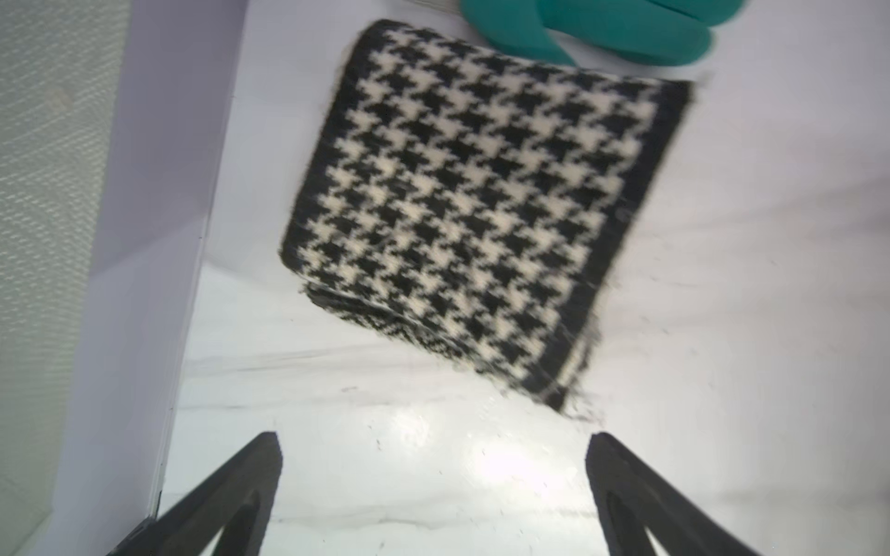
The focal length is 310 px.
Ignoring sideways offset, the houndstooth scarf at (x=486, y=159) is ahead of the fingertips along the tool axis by 13.6 cm.
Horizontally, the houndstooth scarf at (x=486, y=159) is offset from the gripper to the right.
